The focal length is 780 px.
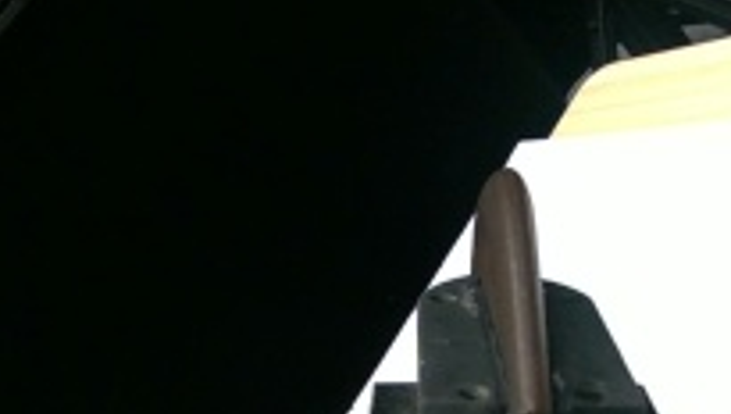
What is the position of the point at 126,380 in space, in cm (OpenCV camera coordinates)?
(-35.7, 26.2, 117.9)

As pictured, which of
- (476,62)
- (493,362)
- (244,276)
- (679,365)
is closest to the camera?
(493,362)

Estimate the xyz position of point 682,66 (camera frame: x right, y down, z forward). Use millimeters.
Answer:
(224, -99, 542)

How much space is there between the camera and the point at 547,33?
62.92 inches

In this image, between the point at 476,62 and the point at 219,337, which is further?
the point at 476,62

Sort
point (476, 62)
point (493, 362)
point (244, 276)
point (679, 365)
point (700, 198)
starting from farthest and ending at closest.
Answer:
point (476, 62), point (244, 276), point (700, 198), point (679, 365), point (493, 362)

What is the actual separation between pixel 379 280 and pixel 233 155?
1.126 ft

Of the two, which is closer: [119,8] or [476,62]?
[119,8]

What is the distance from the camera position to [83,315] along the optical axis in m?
1.15

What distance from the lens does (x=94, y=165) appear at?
1.16 m

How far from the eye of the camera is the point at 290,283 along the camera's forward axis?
1312 millimetres

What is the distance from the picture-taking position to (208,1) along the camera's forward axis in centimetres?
123.8

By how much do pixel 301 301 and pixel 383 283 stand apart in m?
0.16

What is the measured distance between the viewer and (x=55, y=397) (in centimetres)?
113.4

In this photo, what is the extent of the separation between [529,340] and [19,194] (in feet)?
3.73

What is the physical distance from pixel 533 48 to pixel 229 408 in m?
0.91

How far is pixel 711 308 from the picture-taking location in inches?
13.95

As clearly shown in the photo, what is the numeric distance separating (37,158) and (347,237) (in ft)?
1.64

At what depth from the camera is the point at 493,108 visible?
1533 millimetres

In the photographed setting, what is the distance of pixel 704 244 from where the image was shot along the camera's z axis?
387 mm

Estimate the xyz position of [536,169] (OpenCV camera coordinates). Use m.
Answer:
(0.126, -0.027, 0.564)

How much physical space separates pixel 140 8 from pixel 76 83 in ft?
0.48

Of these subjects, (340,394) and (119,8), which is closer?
(119,8)
